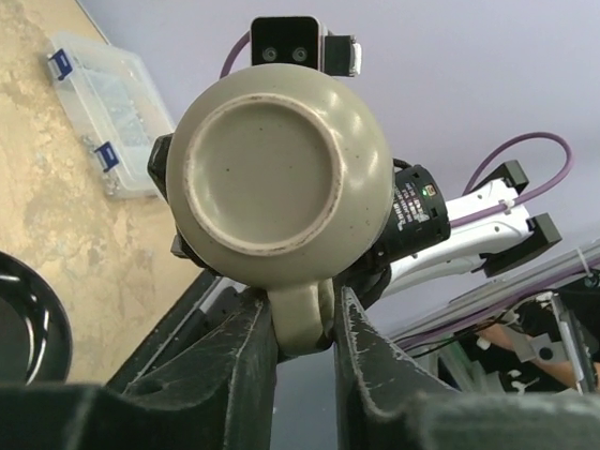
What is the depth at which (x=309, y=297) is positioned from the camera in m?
0.123

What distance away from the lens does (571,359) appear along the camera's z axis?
0.618 metres

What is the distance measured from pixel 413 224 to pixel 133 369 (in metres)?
0.316

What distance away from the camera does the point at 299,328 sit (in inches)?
4.72

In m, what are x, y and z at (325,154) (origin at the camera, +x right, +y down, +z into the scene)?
(0.006, -0.017, 0.114)

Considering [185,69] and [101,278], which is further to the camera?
[185,69]

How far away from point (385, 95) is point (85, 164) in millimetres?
412

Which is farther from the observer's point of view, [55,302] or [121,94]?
[121,94]

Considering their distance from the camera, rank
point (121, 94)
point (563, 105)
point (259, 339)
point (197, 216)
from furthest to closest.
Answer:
1. point (563, 105)
2. point (121, 94)
3. point (197, 216)
4. point (259, 339)

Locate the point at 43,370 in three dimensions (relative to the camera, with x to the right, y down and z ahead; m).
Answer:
(-0.199, 0.113, 0.372)

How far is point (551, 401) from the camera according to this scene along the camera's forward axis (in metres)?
0.032

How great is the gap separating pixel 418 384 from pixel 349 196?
53mm

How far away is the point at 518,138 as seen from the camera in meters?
0.634

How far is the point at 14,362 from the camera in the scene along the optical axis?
0.364m

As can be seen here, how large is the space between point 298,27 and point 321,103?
0.170 metres

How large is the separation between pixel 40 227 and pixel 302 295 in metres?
0.401

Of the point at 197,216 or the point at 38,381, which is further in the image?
the point at 38,381

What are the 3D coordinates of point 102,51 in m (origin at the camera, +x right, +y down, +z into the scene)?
(-0.243, -0.213, 0.579)

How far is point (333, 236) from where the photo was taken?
0.384 ft

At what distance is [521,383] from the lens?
4.115ft

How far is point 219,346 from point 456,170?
2.143ft

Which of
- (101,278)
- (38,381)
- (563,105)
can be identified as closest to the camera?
(38,381)

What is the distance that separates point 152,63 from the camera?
740 millimetres
